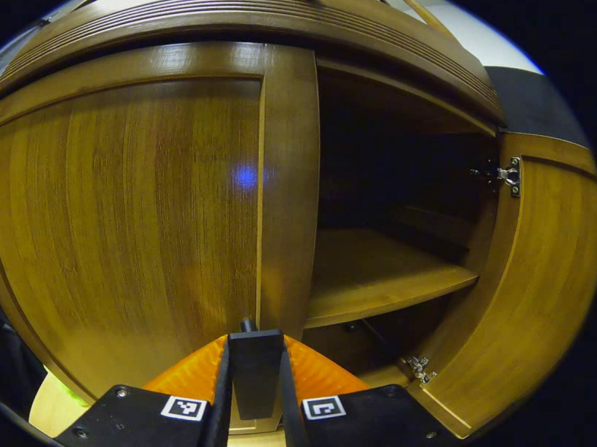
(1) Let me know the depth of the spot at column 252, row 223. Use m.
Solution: Roughly 0.103 m from the viewpoint.
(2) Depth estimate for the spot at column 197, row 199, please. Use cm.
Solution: Maybe 9.4 cm.
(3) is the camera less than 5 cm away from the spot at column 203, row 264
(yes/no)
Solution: No
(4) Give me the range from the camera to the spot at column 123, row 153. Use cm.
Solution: It's roughly 7.9 cm from the lens.
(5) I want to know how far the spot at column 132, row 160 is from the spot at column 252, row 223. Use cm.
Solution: It comes to 6.5 cm.
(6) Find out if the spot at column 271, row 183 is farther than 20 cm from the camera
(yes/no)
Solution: No
